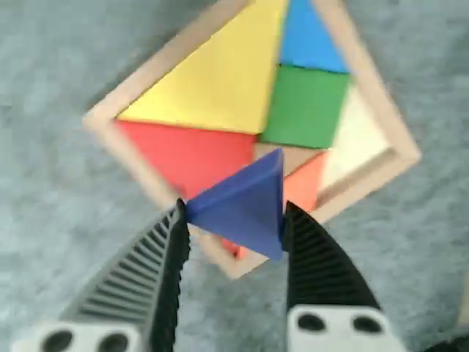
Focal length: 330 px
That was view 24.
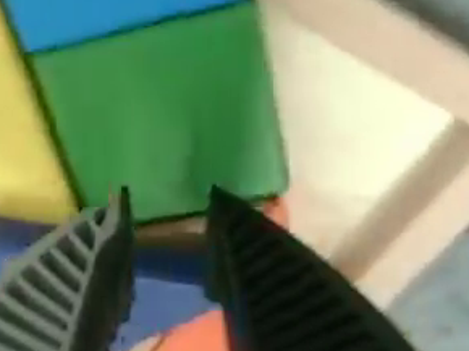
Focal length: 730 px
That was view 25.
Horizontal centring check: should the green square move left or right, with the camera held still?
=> right
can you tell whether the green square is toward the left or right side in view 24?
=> right
